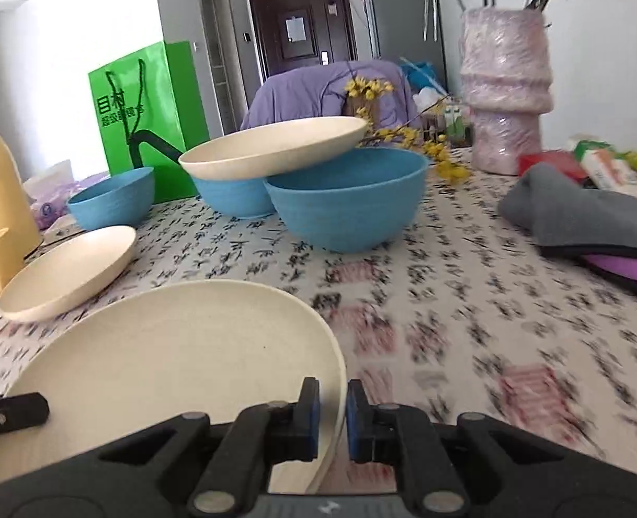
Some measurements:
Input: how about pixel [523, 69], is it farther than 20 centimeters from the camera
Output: Yes.
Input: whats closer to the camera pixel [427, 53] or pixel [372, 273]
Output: pixel [372, 273]
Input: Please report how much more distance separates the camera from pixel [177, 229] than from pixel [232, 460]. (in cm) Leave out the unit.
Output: 41.4
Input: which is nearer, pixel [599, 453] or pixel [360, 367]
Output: pixel [599, 453]
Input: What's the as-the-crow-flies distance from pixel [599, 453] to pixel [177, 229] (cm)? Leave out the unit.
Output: 48.7
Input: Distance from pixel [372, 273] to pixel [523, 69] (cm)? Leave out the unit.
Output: 35.2
